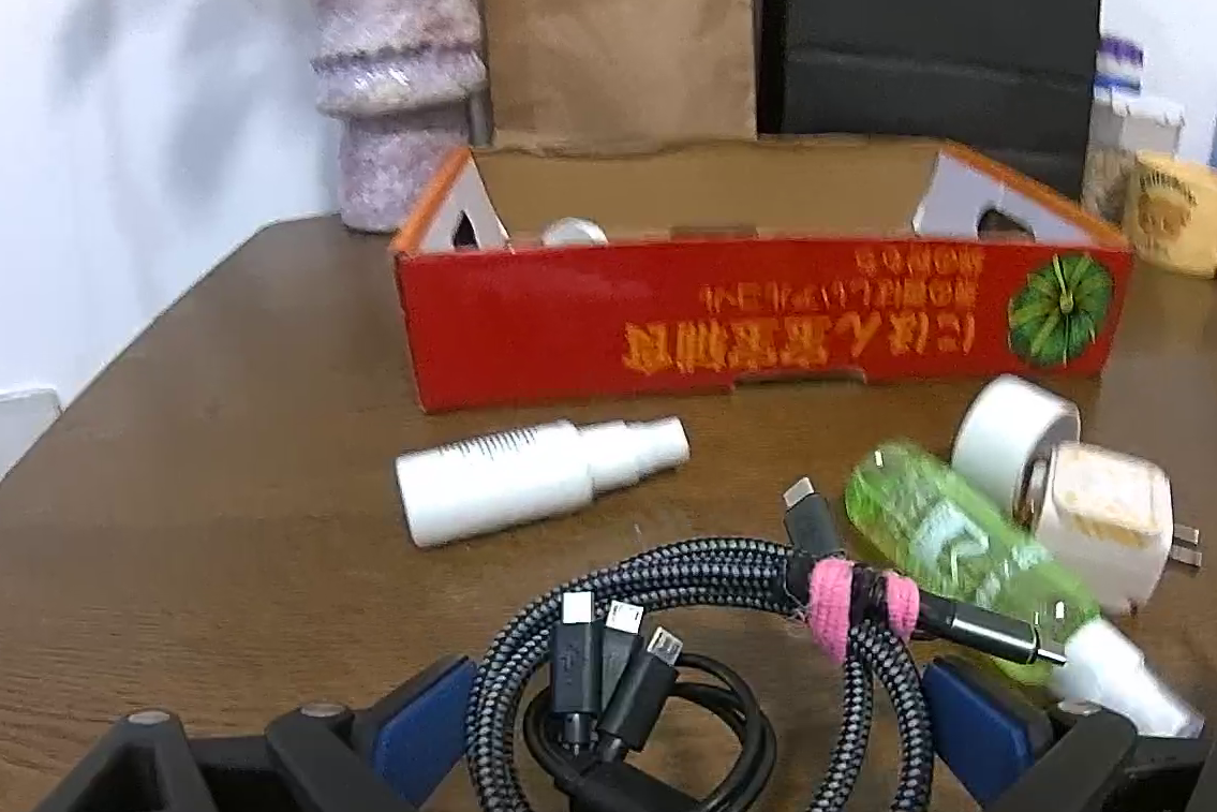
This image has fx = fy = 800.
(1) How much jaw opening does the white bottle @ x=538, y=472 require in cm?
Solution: 2.9 cm wide.
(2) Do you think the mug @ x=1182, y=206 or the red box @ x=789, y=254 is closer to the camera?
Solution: Looks like the red box.
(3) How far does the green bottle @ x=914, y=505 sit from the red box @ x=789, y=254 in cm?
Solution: Approximately 12.6 cm.
